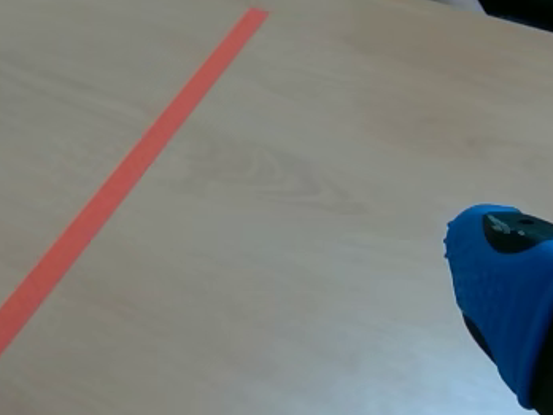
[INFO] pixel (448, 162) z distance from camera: 18.5 inches
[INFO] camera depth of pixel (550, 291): 3.5 inches
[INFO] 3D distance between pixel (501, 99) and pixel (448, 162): 3.8 inches
